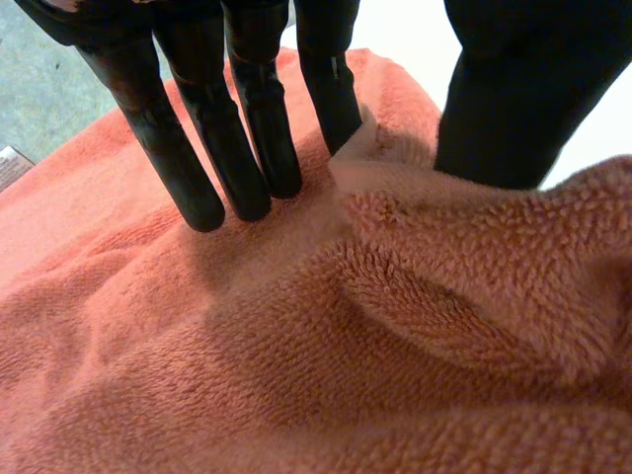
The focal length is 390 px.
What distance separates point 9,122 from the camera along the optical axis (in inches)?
22.04

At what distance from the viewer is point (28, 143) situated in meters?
0.580

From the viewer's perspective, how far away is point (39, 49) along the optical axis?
537 mm

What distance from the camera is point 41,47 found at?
53.7cm
